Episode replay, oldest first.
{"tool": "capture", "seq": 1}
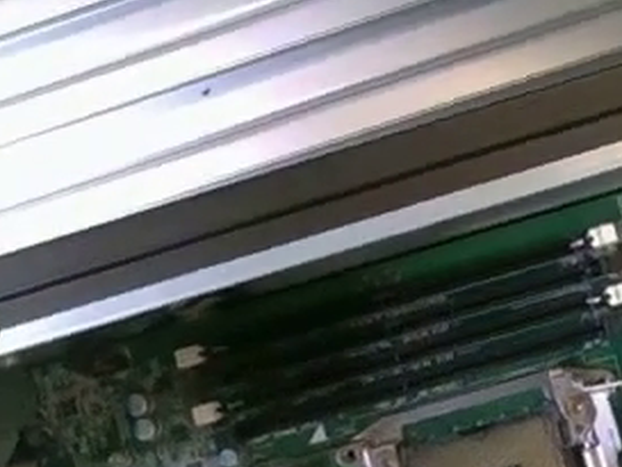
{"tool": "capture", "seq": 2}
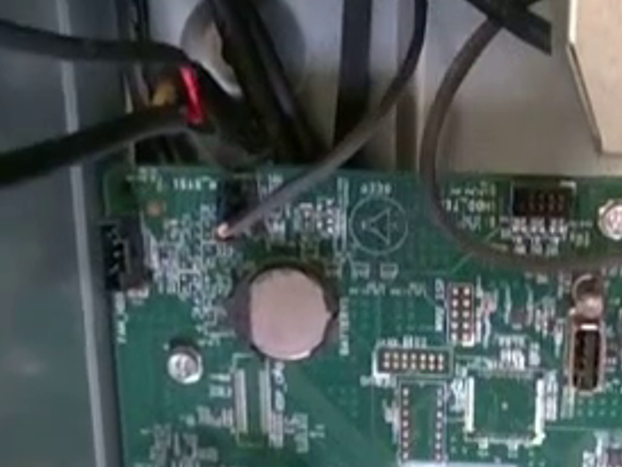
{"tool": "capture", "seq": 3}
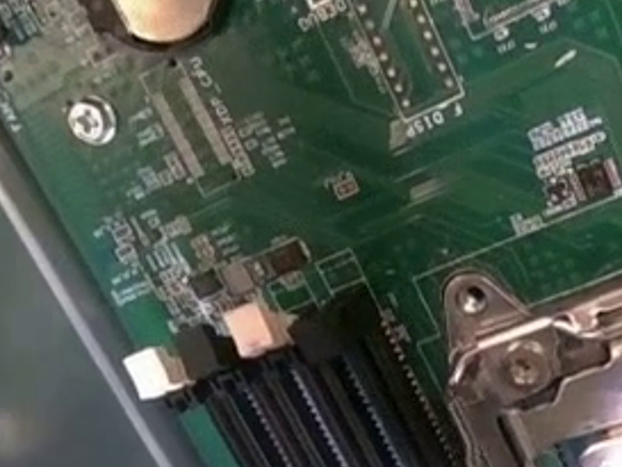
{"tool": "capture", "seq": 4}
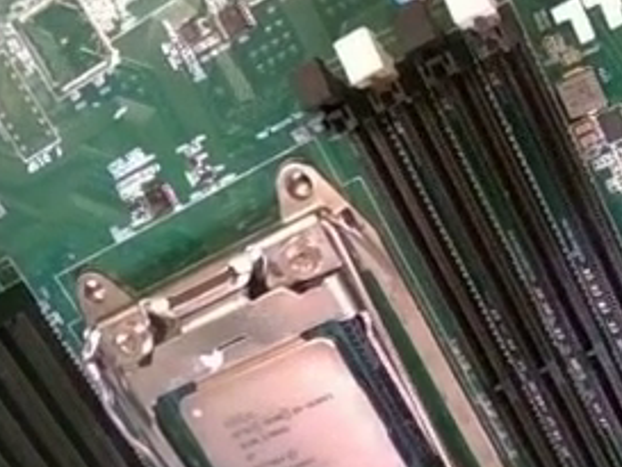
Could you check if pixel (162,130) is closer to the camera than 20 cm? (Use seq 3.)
Yes.
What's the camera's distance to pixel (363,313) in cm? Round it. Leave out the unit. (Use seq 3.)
15
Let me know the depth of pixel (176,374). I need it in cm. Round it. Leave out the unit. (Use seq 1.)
33
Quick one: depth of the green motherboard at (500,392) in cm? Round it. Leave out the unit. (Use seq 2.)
19
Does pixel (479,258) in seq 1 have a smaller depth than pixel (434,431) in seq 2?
No.
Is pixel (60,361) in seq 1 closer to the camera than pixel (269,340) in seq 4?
No.
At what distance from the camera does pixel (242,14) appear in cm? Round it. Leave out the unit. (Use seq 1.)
37
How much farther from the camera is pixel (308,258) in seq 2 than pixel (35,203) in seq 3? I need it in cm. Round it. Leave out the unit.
3
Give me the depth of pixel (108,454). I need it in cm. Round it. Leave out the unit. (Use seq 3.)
16
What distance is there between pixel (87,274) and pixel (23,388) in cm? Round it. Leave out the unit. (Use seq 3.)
3
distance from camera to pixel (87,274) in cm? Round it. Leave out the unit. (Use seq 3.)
17
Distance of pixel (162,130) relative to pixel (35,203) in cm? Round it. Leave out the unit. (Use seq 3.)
3
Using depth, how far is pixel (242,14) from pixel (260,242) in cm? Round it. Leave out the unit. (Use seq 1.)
21
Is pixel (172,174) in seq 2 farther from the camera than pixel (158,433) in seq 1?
No.
